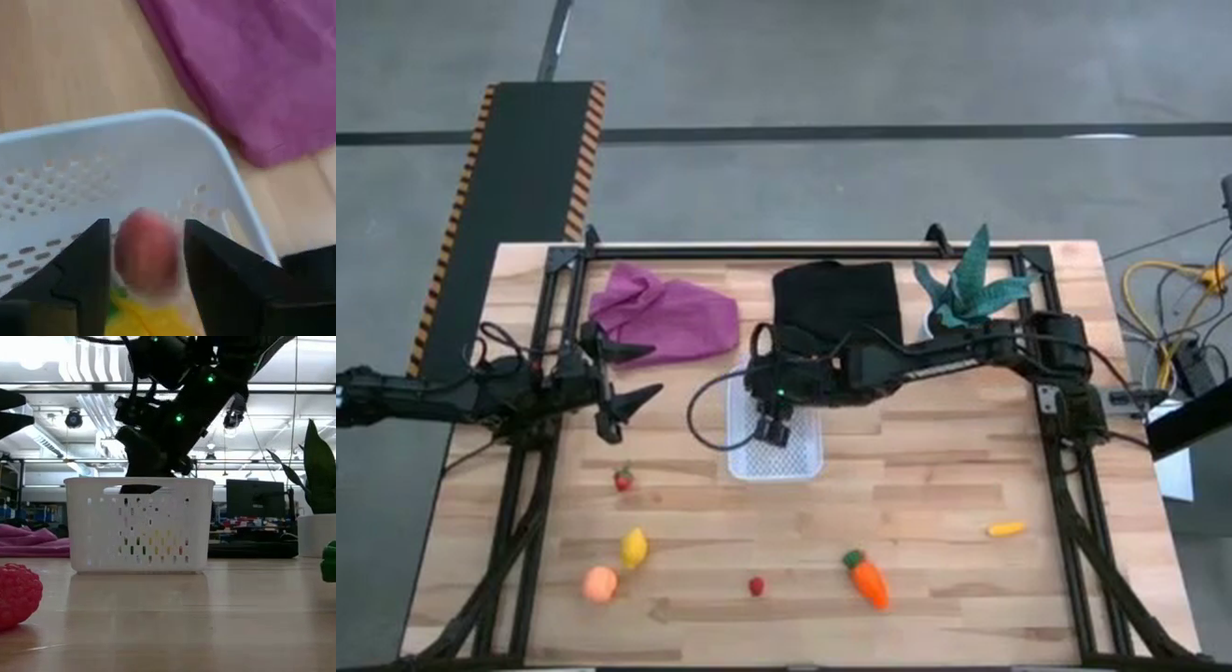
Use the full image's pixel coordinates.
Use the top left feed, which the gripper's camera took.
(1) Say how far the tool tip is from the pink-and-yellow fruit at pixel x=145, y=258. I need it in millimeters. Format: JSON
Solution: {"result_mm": 10}
